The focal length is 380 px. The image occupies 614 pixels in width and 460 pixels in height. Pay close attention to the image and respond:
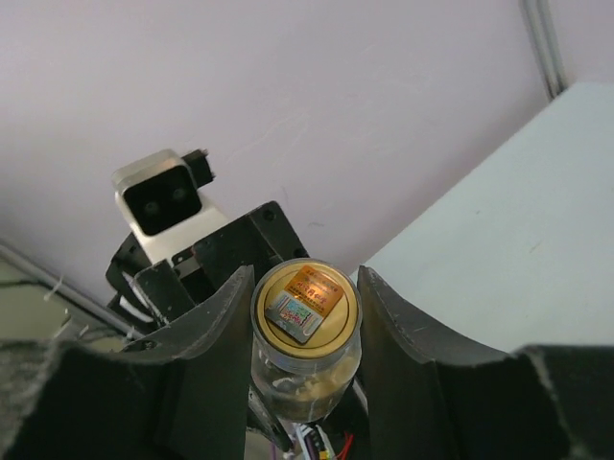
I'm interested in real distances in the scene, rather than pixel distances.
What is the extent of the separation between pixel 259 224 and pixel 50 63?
51.6cm

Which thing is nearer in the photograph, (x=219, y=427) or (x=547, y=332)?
(x=219, y=427)

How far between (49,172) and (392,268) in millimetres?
616

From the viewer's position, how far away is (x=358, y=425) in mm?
539

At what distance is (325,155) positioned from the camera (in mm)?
723

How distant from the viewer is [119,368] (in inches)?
1.61

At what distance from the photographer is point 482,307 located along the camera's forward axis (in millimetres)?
565

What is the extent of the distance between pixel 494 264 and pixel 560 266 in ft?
0.305

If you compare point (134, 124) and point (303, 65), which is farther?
point (303, 65)

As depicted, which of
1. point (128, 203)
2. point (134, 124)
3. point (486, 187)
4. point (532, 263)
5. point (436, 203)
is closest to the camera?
point (128, 203)

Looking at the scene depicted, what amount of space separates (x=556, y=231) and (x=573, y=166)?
14.7 centimetres

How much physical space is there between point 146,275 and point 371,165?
0.610m

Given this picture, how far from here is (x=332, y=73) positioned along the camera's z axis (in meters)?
0.670

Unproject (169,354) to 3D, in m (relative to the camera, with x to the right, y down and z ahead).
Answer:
(-0.026, 0.022, 0.068)

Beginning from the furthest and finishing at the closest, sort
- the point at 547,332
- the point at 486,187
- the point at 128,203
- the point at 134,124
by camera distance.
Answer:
the point at 486,187 > the point at 134,124 > the point at 547,332 > the point at 128,203

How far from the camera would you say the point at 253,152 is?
679 millimetres

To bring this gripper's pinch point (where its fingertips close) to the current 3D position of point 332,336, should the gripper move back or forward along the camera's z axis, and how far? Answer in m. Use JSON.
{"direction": "back", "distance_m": 0.022}

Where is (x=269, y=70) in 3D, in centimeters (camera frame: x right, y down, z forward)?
(-7.2, -27.6, 63.6)

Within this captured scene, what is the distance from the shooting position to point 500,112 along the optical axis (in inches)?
31.86

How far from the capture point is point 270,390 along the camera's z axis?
0.146 m

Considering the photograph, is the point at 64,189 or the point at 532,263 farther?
the point at 64,189

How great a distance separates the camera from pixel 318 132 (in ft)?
2.305

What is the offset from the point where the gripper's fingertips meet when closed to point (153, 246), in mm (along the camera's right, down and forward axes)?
(-103, -7, 96)

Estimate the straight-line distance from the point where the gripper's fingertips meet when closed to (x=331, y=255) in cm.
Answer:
66.1

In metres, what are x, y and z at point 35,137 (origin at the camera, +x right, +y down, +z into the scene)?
(-0.421, -0.145, 0.567)

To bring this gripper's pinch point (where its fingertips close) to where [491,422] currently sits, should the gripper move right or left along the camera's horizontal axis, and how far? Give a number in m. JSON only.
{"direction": "right", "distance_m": 0.021}

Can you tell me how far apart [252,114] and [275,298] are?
576 millimetres
